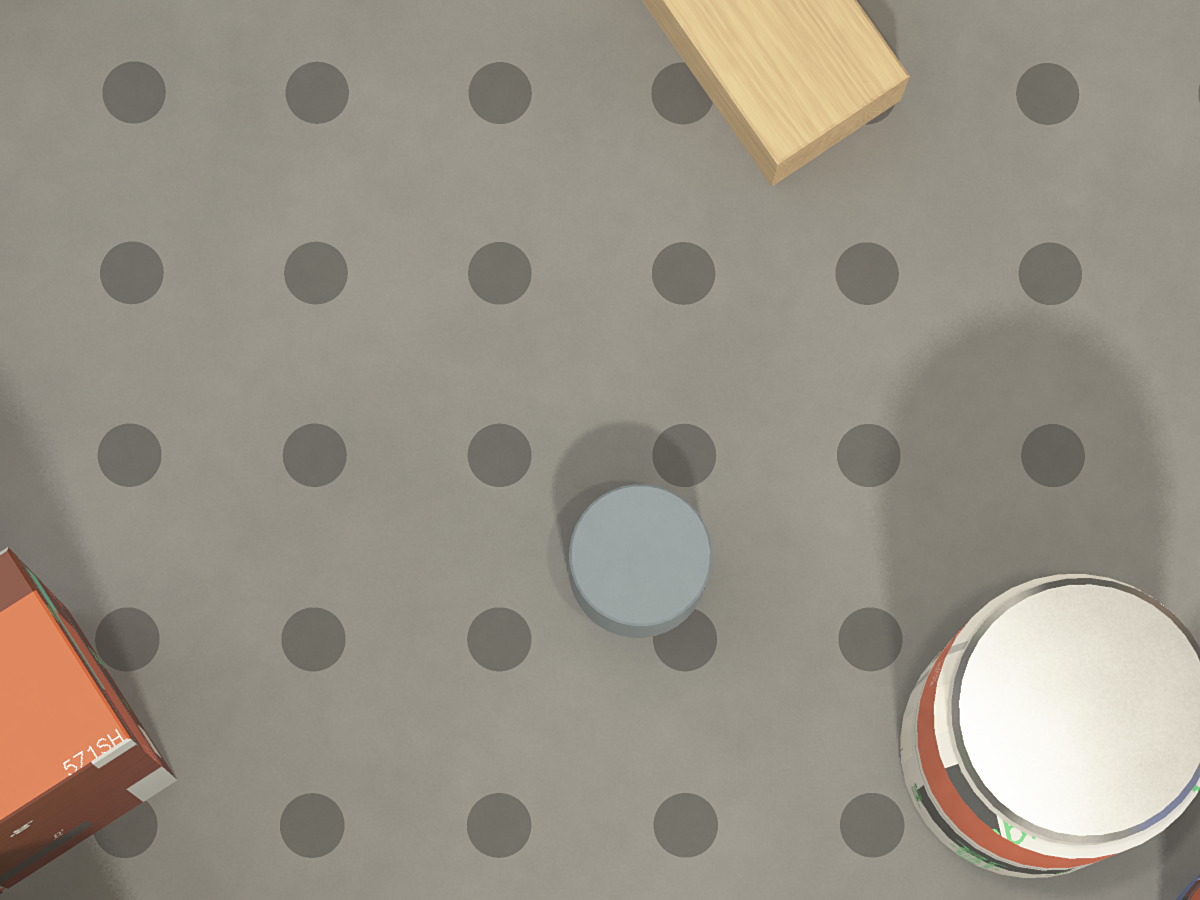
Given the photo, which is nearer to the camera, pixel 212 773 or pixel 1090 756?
pixel 1090 756

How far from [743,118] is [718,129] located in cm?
3.2

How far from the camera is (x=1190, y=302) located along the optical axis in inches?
55.35

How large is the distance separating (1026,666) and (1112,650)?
0.023 meters

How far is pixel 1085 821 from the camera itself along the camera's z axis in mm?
1242

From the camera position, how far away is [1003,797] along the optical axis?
124.2 cm

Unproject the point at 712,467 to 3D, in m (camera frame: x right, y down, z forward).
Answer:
(0.033, 0.005, 1.397)

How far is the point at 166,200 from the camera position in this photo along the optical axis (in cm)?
140.6

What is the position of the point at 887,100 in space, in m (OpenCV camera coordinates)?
(0.085, -0.104, 1.395)

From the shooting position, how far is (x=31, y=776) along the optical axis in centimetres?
122.0

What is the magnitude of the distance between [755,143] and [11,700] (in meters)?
0.301

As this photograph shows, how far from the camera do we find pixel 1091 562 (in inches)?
54.92

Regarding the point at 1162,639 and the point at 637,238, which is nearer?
the point at 1162,639

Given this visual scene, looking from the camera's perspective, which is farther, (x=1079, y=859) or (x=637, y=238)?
(x=637, y=238)

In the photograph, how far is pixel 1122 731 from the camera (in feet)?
4.085

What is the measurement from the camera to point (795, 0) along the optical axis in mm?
1381

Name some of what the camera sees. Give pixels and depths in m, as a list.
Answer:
- jar (1056, 727): 1.245 m

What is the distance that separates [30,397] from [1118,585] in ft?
1.129
